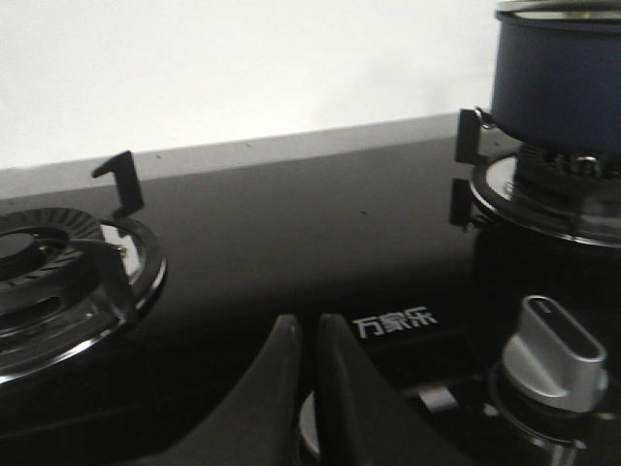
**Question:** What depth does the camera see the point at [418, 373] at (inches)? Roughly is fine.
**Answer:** 10 in.

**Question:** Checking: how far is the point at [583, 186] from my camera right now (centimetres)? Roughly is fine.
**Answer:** 35 cm.

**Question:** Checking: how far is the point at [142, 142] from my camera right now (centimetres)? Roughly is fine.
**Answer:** 54 cm.

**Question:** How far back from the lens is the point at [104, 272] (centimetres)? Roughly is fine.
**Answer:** 26 cm.

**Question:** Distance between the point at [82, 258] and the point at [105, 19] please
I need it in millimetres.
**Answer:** 294 mm.

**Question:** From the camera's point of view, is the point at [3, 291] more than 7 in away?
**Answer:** Yep.

